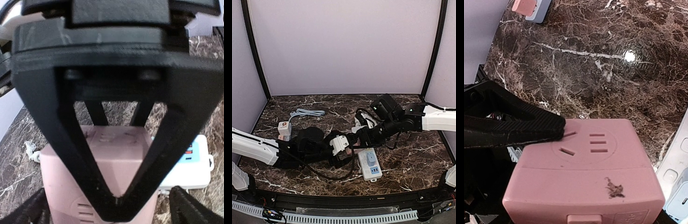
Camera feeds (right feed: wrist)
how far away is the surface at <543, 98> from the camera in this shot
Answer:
34.2 centimetres
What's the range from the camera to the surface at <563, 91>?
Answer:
30.9 centimetres
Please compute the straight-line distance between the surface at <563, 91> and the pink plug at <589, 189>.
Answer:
26.5 centimetres
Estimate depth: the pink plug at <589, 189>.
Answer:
5.4 centimetres
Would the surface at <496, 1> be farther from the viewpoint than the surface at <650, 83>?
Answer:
Yes
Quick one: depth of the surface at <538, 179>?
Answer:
5.8 centimetres
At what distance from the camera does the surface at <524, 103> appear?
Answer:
10.1 centimetres
